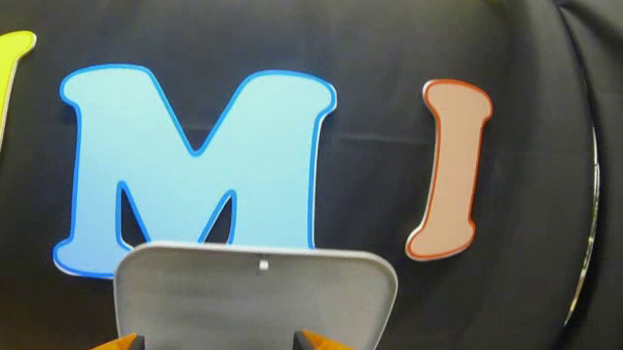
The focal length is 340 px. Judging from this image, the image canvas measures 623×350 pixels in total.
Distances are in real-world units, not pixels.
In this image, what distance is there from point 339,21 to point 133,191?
0.36 metres

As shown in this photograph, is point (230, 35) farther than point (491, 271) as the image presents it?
No

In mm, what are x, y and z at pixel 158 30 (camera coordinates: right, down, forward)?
(-179, -214, 354)

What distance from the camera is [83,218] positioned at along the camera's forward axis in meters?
0.32

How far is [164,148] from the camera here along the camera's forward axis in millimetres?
338

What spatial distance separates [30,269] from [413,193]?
0.54 meters

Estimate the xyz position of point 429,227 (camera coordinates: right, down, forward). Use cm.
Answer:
(17.3, 8.0, 45.1)

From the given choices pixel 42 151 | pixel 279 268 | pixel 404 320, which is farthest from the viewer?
pixel 404 320

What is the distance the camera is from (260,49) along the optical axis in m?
0.38

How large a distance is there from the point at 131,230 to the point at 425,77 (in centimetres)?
45.0

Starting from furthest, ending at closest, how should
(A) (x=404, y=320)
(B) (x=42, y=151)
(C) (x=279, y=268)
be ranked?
(A) (x=404, y=320) → (B) (x=42, y=151) → (C) (x=279, y=268)

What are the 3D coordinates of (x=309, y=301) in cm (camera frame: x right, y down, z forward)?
(0.2, 8.7, 19.2)

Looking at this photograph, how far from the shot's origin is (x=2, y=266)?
0.982 feet

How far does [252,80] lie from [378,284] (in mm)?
287

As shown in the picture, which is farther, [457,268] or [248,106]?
[457,268]

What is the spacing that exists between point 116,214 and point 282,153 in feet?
0.68

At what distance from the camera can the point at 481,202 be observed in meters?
0.48

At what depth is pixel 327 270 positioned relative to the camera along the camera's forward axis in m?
0.19

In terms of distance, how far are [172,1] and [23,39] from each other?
232 mm

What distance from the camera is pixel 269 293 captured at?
18.6 cm

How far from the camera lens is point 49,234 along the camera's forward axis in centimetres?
31.5

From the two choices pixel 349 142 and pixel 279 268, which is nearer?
pixel 279 268

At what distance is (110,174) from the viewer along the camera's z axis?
323mm
